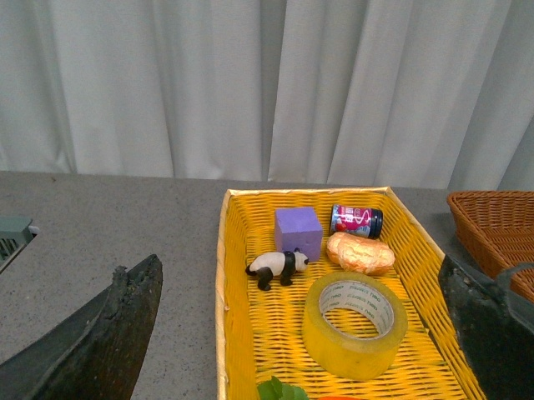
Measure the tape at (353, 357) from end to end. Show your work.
Actual size ≈ 12.1 cm
Edges: (331, 373), (371, 278)
Size in pixels = √((371 - 331)² + (373 - 278)²) = 103 px
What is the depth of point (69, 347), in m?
0.063
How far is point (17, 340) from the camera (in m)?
0.379
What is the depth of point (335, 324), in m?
0.414
